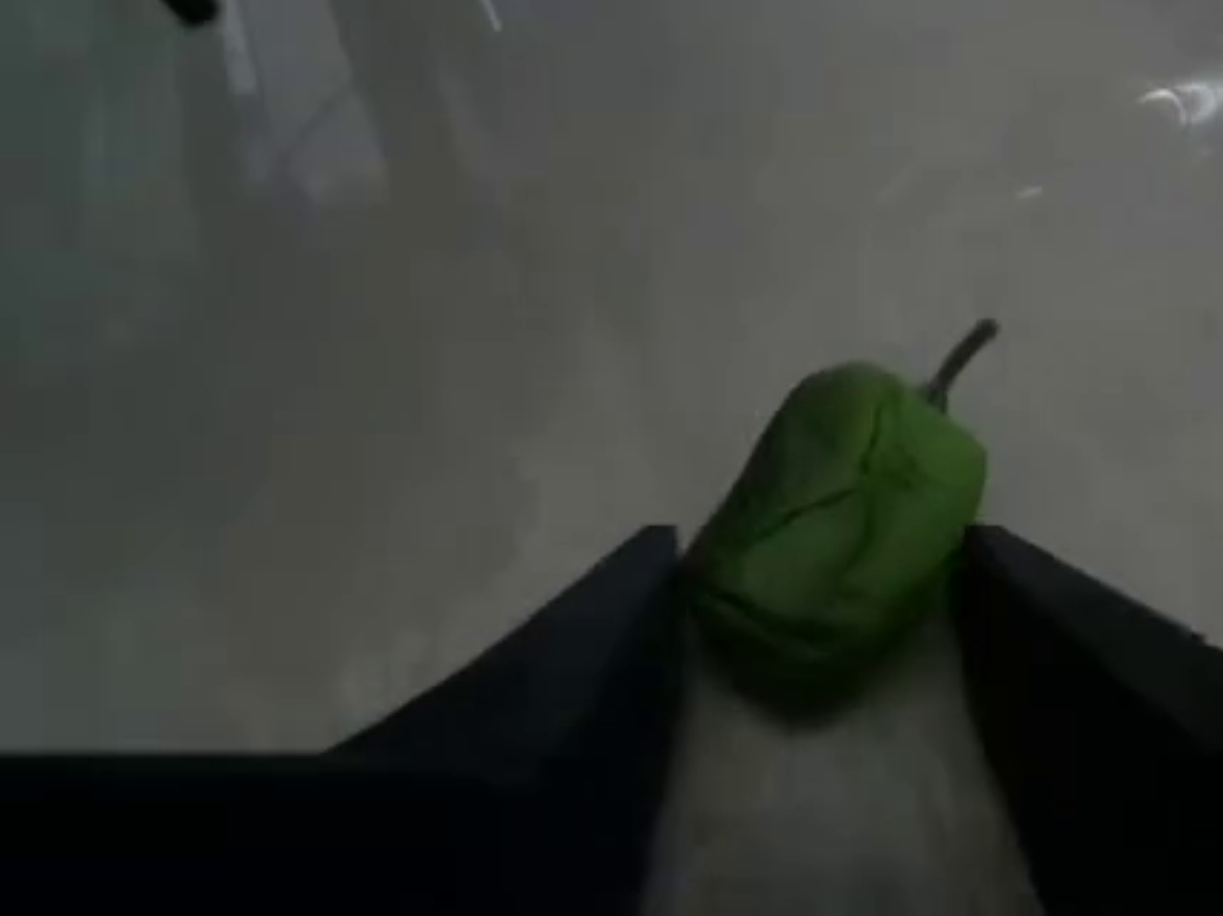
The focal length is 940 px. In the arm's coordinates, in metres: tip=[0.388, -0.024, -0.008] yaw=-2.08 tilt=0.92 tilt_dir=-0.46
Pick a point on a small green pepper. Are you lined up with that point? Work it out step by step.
Small green pepper: at (839, 512)
Spot straight below the gripper: (830, 563)
Gap right in the image ≈ 0.001 m
Gap up in the image ≈ 0.000 m
Image right, in the arm's axes = (cos(yaw), sin(yaw)) = (cos(-2.08), sin(-2.08)) = (-0.487, -0.873)
Image up, in the arm's axes = (-sin(yaw), cos(yaw)) = (0.873, -0.487)
Move = gap right × image right + gap up × image up = 0.001 × (-0.487, -0.873) + 0.000 × (0.873, -0.487) = (0.000, -0.001) m
Target = tip + move = (0.388, -0.024) + (0.000, -0.001) = (0.388, -0.025) m
Length of the move = √(0.000² + (-0.001)²) = 0.001 m
Lined up (within 0.02 m)? 0.001 < 0.02, so yes
